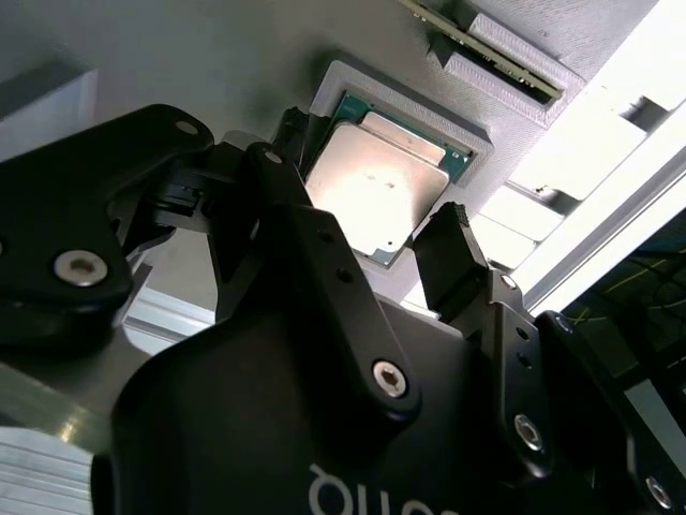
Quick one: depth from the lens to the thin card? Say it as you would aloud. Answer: ten centimetres
